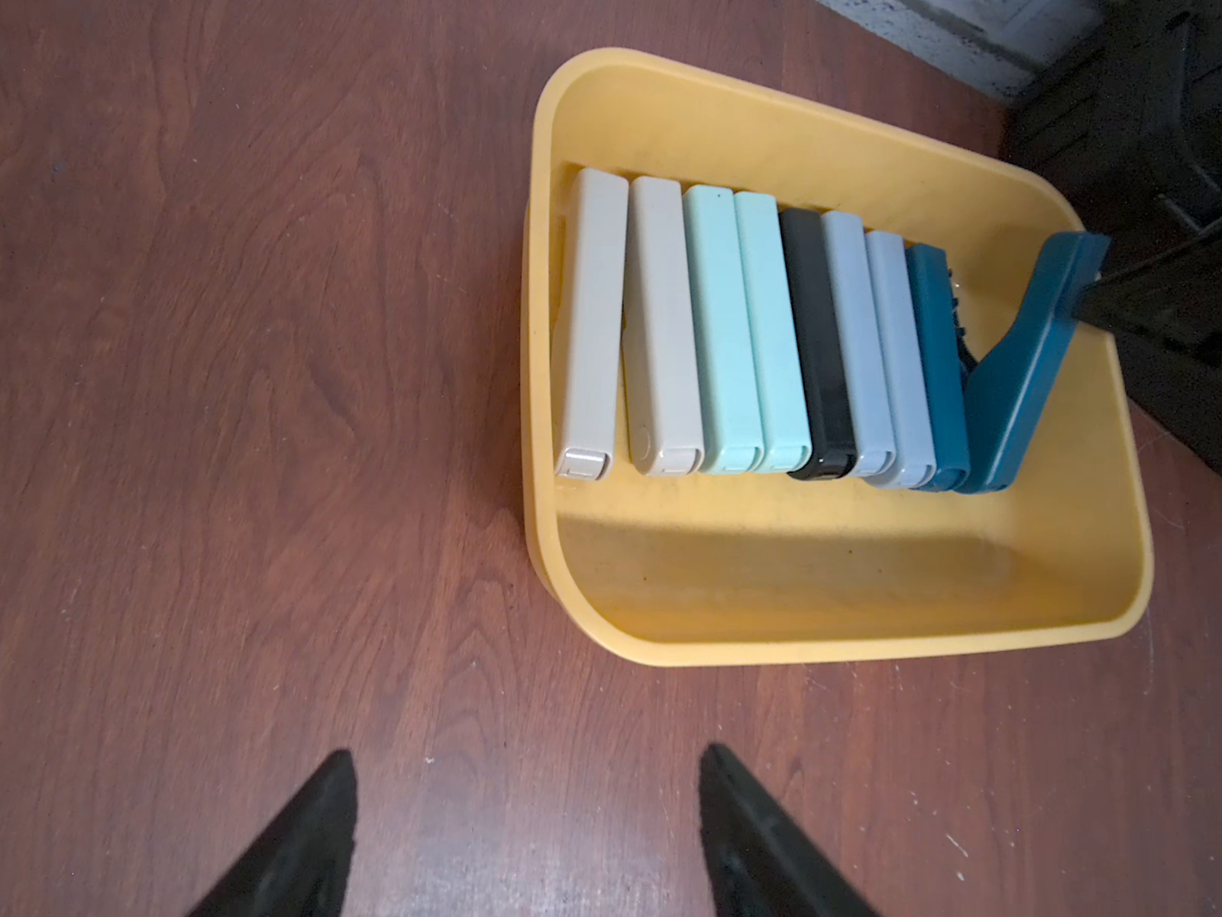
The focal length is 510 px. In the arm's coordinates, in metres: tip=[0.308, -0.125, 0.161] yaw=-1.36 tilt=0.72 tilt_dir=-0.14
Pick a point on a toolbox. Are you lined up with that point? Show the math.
Toolbox: at (1026, 358)
Going straight down, the gripper lands at: (443, 649)
Error right in the image: about 0.303 m
Error up in the image: about 0.138 m
Image right, in the arm's axes = (cos(yaw), sin(yaw)) = (cos(-1.36), sin(-1.36)) = (0.209, -0.978)
Image up, in the arm's axes = (-sin(yaw), cos(yaw)) = (0.978, 0.209)
Move = error right * image right + error up * image up = 0.303 * (0.209, -0.978) + 0.138 * (0.978, 0.209) = (0.198, -0.267) m
New position = tip + move = (0.308, -0.125) + (0.198, -0.267) = (0.506, -0.392) m
Distance to move = sqrt(0.198^2 + (-0.267)^2) = 0.332 m
Lined up (within 0.02 m)? 0.332 >= 0.02, so no
